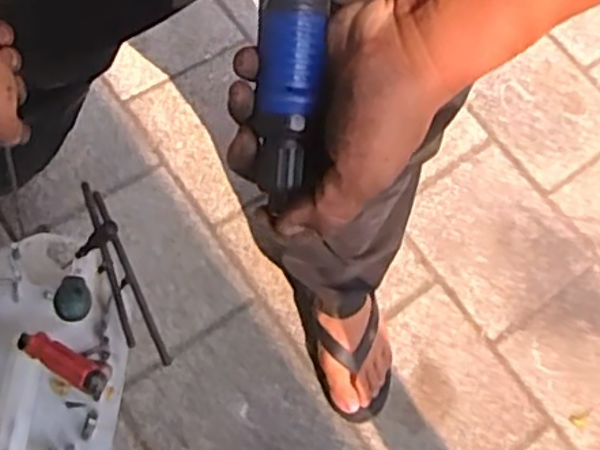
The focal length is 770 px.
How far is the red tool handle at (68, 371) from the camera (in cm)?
67.0
